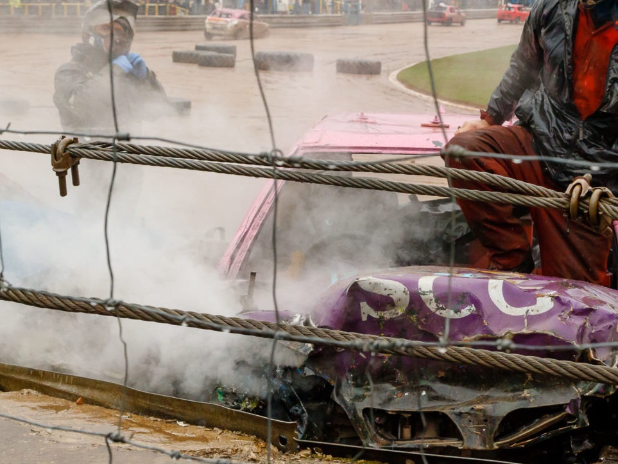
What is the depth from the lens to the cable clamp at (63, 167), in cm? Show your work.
Edges: (60, 138), (66, 195)
Real span across the view ≈ 17.2 cm
Span in pixels = sqrt((66 - 60)^2 + (195 - 138)^2) = 57 px
Focal length ≈ 880 px
Depth = focal length * real span / span in pixels = 880 * 17.2 / 57 = 265.5 cm
